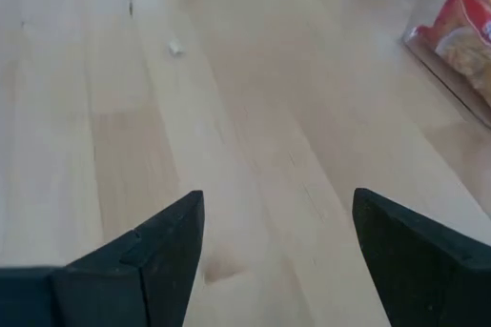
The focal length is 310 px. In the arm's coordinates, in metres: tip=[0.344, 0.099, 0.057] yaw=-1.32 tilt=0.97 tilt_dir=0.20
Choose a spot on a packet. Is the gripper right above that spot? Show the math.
Packet: pixel (489, 34)
Spot straight below the gripper: (262, 258)
Gap right in the picture: about 0.180 m
Gap up in the picture: about 0.170 m
Picture right, in the arm's axes = (cos(yaw), sin(yaw)) = (cos(-1.32), sin(-1.32)) = (0.248, -0.969)
Picture up, in the arm's axes = (-sin(yaw), cos(yaw)) = (0.969, 0.248)
Move = gap right * picture right + gap up * picture up = 0.180 * (0.248, -0.969) + 0.170 * (0.969, 0.248) = (0.209, -0.132) m
Target = tip + move = (0.344, 0.099) + (0.209, -0.132) = (0.553, -0.033) m
Distance to move = sqrt(0.209^2 + (-0.132)^2) = 0.247 m
Lined up (within 0.02 m)? 0.247 >= 0.02, so no
